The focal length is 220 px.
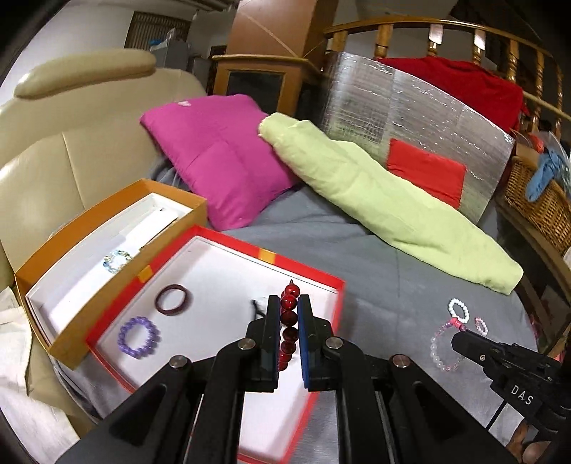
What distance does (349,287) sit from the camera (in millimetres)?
346

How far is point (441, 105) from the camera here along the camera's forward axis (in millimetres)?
645

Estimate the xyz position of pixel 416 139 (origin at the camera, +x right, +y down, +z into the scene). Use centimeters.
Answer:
(60.4, -48.5, 79.1)

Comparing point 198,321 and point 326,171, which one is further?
point 326,171

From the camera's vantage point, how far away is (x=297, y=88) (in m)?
0.710

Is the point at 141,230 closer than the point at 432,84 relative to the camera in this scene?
Yes

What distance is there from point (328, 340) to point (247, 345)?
0.105 feet

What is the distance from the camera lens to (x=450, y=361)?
0.244m

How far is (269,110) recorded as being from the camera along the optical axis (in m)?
0.794

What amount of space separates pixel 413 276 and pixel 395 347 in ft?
0.643

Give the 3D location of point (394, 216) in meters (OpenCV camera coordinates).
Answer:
(0.245, -0.063, 0.443)

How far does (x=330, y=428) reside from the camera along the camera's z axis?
0.169 m

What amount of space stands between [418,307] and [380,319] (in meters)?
0.101

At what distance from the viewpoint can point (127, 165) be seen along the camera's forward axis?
1.268ft

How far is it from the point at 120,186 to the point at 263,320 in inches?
18.89

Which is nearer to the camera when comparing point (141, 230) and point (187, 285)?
point (187, 285)

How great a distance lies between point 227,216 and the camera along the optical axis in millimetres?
402

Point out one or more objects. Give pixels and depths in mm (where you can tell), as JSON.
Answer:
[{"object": "pale blue bracelet", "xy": [117, 261]}, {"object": "orange box", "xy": [107, 286], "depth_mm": 199}, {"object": "red box", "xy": [264, 255], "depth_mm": 332}]
